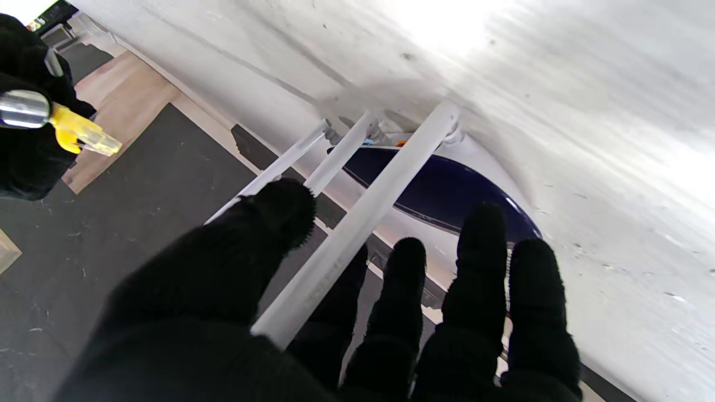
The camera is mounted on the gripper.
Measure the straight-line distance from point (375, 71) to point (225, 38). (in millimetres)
182 mm or so.
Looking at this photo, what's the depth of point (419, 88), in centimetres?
The camera is 17.3 cm from point (419, 88).
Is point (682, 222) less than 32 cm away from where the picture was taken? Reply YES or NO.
YES
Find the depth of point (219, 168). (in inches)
I'd estimate 27.0 in.
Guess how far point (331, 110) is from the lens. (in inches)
Maybe 10.8 in.
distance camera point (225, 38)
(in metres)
Around 0.284 m.
